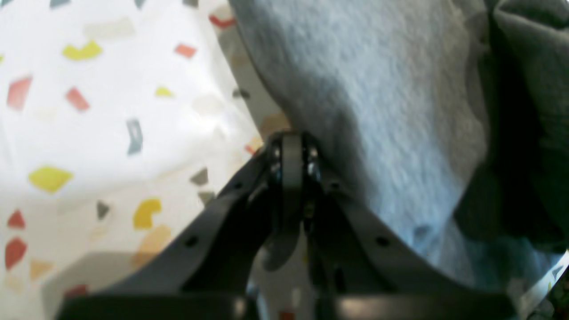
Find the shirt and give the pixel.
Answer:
(378, 111)

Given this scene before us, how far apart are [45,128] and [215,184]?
60 millimetres

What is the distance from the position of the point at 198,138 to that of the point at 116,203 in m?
0.04

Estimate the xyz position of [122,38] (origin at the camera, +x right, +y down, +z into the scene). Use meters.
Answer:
(-0.063, -0.047, 0.091)

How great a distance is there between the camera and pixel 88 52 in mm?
87

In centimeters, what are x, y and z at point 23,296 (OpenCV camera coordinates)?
(-8.7, 4.4, 7.7)

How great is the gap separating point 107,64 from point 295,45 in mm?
72

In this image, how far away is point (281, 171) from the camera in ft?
0.30

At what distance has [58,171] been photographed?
0.08 m

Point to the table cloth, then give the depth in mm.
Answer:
(89, 134), 85 mm

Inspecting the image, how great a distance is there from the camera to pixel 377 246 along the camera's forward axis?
63mm

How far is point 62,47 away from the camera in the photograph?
0.08 m

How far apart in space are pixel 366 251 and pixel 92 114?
0.334 feet

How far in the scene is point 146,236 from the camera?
90 mm

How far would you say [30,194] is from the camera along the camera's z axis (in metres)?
0.08

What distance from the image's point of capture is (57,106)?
0.271 ft
